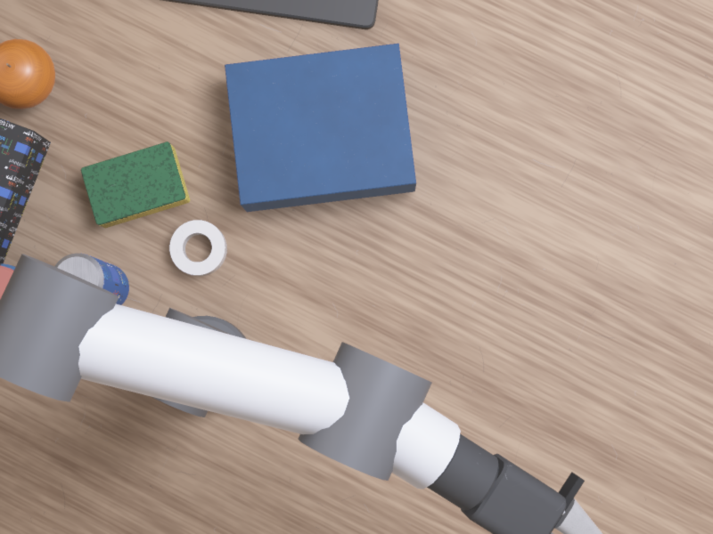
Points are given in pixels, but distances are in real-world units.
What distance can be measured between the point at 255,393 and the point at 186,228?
47.3cm

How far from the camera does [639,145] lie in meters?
1.390

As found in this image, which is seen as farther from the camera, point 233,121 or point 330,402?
point 233,121

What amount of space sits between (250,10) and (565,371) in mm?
523

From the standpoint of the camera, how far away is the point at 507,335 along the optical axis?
1376 mm

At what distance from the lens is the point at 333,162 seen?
4.365ft

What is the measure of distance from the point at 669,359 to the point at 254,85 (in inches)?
20.93

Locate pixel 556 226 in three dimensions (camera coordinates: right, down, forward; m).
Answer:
(0.218, -0.044, 1.384)

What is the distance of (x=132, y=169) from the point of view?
136.4cm

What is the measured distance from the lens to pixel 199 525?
4.486 ft

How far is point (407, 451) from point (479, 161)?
506mm

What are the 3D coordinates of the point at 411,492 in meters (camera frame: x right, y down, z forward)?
(0.059, 0.242, 1.365)

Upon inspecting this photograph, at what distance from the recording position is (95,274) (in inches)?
49.46

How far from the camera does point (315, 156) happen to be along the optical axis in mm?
1331

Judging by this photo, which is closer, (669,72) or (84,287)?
(84,287)

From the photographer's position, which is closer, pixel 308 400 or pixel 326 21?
pixel 308 400

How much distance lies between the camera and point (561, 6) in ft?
4.605
